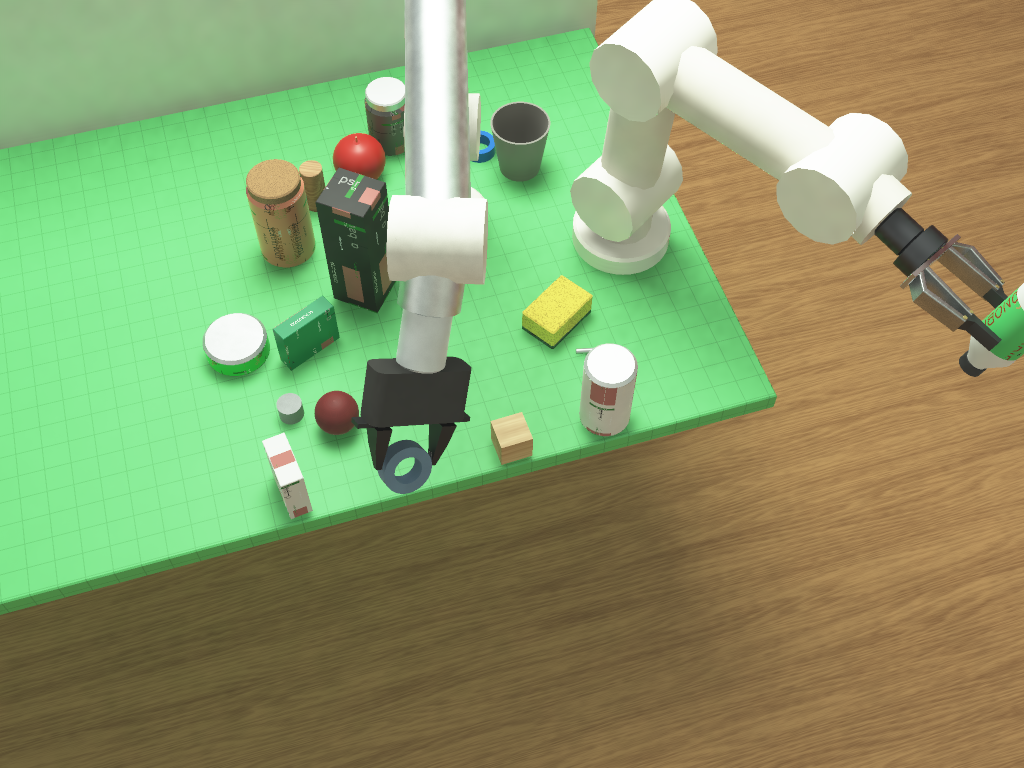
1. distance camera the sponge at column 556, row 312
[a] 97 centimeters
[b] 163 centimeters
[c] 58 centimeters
[b] 163 centimeters
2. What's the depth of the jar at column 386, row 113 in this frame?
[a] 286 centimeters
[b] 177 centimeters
[b] 177 centimeters
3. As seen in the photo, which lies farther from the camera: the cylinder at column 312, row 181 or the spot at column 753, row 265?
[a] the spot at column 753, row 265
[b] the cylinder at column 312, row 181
[a] the spot at column 753, row 265
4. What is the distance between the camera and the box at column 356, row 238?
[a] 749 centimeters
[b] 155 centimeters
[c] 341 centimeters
[b] 155 centimeters
